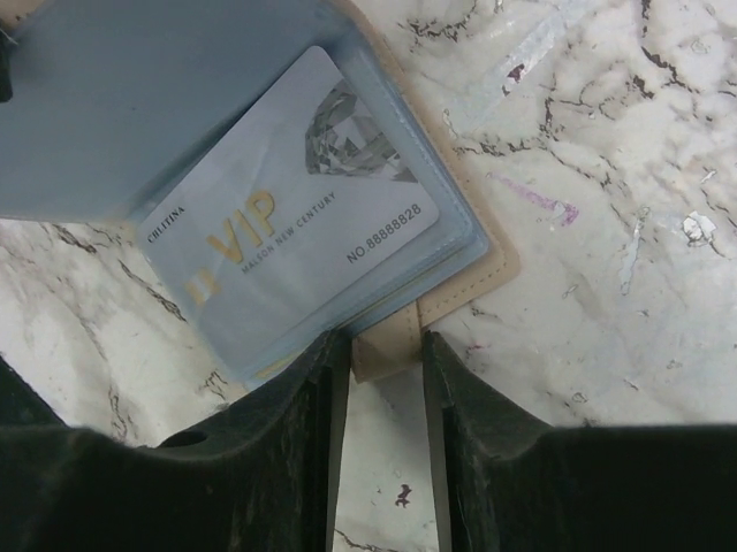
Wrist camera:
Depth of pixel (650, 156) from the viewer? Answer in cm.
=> 12.2 cm
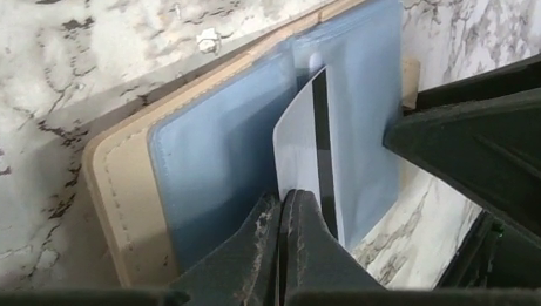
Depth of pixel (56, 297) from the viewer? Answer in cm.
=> 3.5 cm
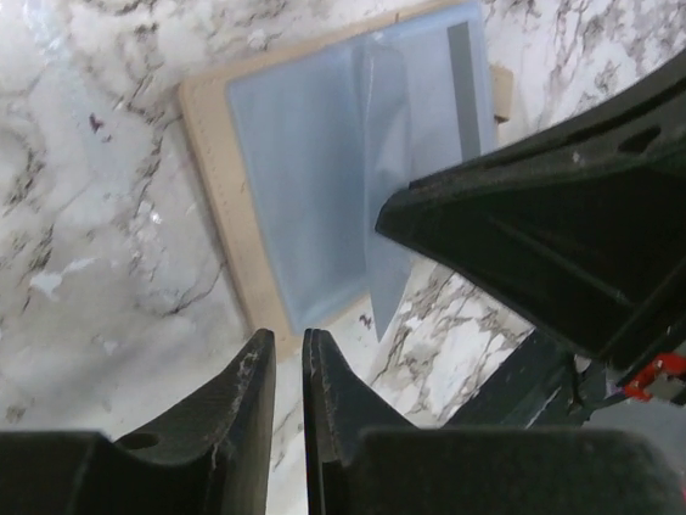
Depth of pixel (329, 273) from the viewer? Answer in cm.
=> 21.1 cm
